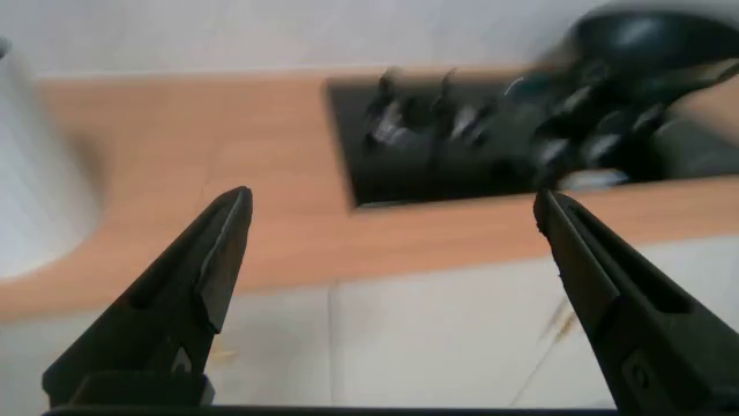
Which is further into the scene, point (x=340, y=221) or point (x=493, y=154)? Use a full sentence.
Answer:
Checking point (x=340, y=221) against point (x=493, y=154), the farther from the camera turns out to be point (x=493, y=154).
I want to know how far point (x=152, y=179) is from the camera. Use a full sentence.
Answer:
From the viewpoint of this photo, point (x=152, y=179) is 51.9 cm away.
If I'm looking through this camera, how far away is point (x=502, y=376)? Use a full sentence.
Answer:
Point (x=502, y=376) lies at roughly 78.2 cm from the camera.
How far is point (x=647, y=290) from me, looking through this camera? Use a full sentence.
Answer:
In camera coordinates, point (x=647, y=290) has a depth of 8.3 cm.
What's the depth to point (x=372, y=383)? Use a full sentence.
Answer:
The distance from the camera to point (x=372, y=383) is 67.5 cm.
